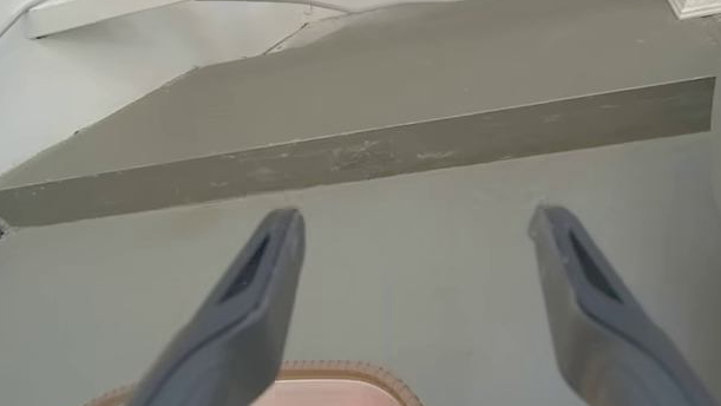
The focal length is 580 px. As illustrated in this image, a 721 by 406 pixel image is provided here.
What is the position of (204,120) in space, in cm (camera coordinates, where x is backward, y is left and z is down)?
(-80.1, 21.0, -11.2)

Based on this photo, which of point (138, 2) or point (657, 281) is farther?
point (138, 2)

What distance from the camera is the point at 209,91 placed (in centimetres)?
86.2

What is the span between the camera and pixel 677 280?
1.592 feet

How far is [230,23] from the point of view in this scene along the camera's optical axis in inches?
36.13

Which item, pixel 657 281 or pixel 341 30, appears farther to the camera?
pixel 341 30

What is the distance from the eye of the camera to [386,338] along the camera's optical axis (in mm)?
546

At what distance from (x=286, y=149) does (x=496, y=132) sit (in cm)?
25.1

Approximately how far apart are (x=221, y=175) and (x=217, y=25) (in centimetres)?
29.9

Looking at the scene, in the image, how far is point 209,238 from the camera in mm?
731

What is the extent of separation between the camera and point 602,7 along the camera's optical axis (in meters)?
0.698

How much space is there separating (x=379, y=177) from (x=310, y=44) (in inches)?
11.49

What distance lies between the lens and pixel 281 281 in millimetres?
94

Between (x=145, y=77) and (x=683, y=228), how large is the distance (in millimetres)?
778

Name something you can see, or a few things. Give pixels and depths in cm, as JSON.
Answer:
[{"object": "laundry basket", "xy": [351, 399], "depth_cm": 39.8}]

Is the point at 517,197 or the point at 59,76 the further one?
the point at 59,76

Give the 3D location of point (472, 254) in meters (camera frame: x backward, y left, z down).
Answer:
(-0.580, -0.114, 0.052)

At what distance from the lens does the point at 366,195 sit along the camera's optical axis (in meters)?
0.692
